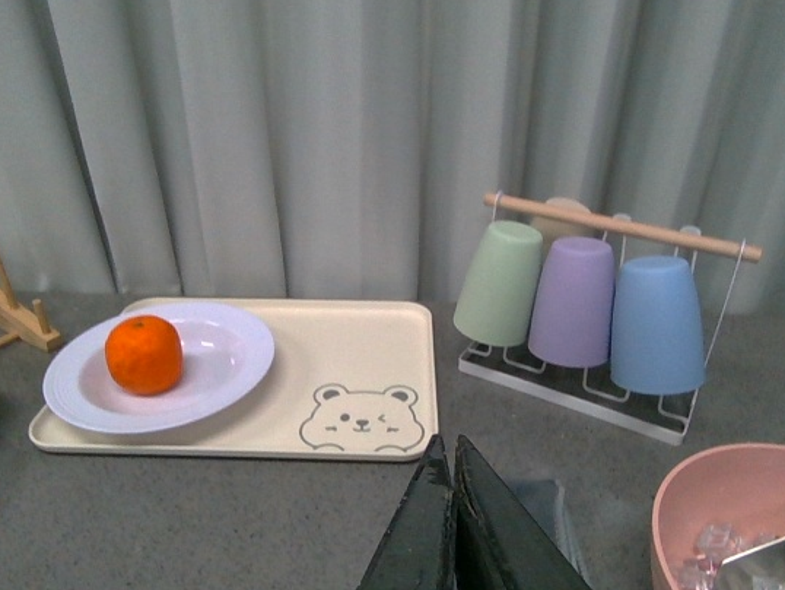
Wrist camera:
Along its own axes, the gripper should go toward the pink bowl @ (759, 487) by 25 cm right and 23 cm down.
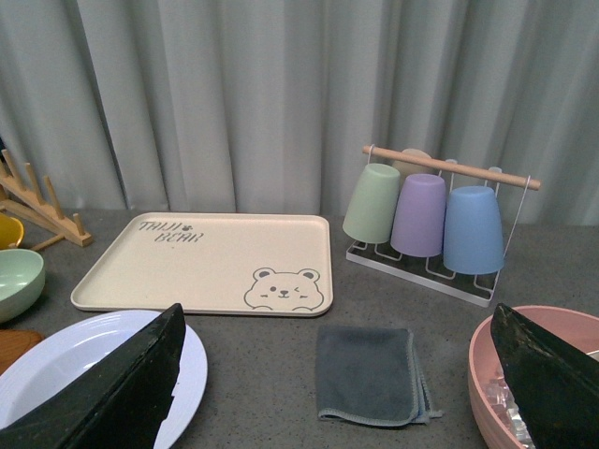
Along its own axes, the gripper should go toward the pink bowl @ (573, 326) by 28 cm right and 22 cm down.
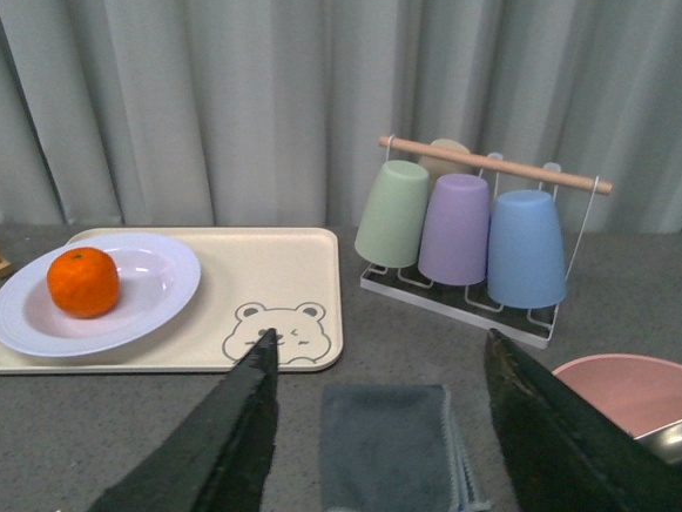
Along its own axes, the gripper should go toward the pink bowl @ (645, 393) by 24 cm right and 23 cm down.
